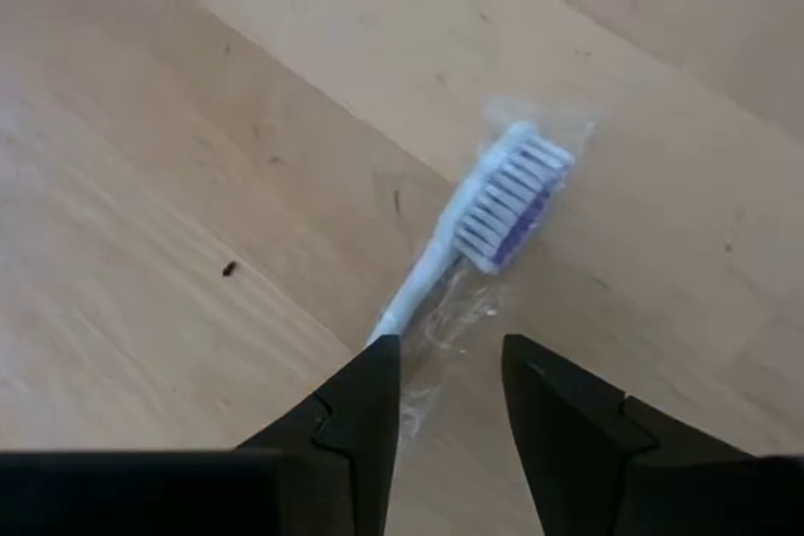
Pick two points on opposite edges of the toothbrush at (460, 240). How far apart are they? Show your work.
Physical size: about 1.9 cm
Endpoints: (436, 223), (501, 269)
Size in pixels = sqrt((501 - 436)^2 + (269 - 223)^2) = 80 px
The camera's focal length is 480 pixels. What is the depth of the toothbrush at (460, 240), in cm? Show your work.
Depth = focal length * physical size / size in pixels = 480 * 1.9 / 80 = 11.4 cm
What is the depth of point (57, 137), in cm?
15.0
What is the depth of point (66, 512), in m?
0.036
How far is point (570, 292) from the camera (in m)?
0.109
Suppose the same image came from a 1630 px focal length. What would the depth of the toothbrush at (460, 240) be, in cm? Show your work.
Depth = focal length * physical size / size in pixels = 1630 * 1.9 / 80 = 38.7 cm
